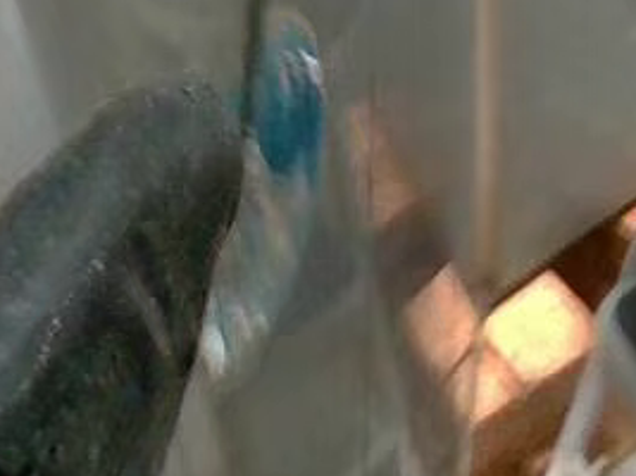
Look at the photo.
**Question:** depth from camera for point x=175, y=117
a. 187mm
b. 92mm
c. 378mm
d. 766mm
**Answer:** b. 92mm

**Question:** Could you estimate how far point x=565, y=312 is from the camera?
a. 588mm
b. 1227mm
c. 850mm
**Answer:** c. 850mm

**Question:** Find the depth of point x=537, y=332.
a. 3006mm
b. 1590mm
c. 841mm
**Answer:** c. 841mm

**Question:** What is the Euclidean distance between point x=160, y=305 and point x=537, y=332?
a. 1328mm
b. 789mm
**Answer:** b. 789mm

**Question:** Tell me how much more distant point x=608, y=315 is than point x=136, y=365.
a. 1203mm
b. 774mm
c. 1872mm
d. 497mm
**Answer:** d. 497mm

